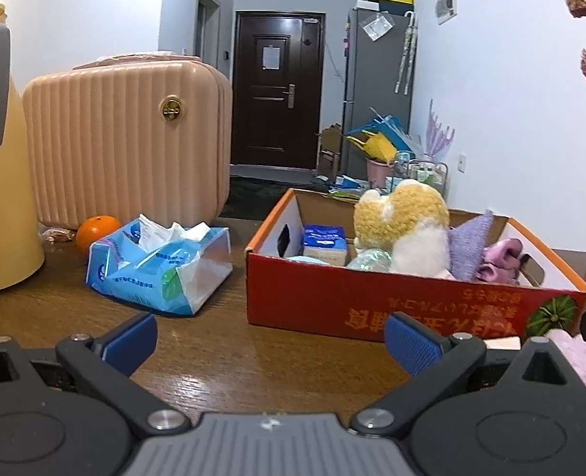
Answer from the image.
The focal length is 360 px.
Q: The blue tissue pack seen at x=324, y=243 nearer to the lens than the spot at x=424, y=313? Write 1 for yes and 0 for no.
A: 0
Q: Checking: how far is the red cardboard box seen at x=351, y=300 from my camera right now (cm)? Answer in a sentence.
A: From the lens, the red cardboard box seen at x=351, y=300 is about 28.7cm away.
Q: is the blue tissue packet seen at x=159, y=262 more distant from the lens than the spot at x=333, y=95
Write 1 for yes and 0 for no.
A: 0
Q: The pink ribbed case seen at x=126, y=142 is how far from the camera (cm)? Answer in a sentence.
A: The estimated depth of the pink ribbed case seen at x=126, y=142 from the camera is 39.9cm.
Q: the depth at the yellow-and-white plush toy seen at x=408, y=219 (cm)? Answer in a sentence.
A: Measured from the camera, the yellow-and-white plush toy seen at x=408, y=219 is 29.8cm away.
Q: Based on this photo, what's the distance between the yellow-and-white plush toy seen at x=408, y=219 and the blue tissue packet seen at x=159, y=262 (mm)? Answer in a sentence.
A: Going straight from the yellow-and-white plush toy seen at x=408, y=219 to the blue tissue packet seen at x=159, y=262 covers 228mm.
